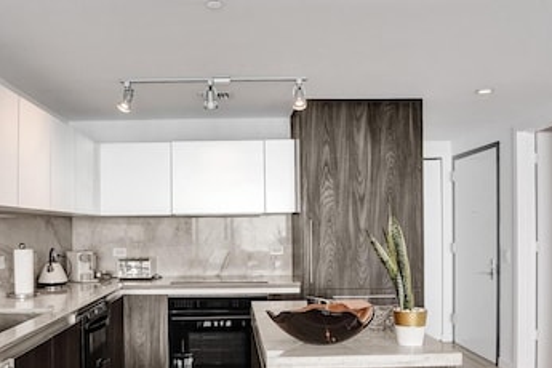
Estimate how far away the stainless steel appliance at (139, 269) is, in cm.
437.5
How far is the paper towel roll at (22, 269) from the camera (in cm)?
334.4
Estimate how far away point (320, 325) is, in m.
1.83
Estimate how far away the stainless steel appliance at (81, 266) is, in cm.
431.8
